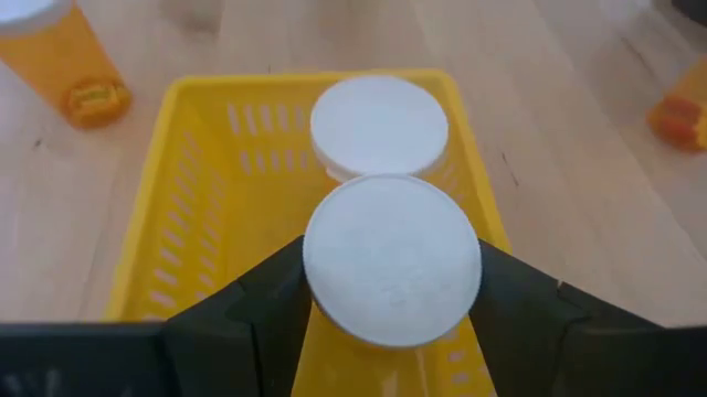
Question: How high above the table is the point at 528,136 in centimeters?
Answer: 0.0 cm

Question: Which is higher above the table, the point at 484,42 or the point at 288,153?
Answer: The point at 288,153

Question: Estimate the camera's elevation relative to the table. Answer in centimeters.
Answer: 15.4 cm

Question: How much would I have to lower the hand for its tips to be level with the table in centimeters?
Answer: 5.1 cm

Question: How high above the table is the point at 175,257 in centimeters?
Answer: 3.8 cm

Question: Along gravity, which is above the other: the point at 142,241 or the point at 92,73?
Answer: The point at 142,241

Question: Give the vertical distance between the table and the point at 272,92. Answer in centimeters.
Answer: 5.2 cm

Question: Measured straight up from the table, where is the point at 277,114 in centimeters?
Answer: 4.2 cm

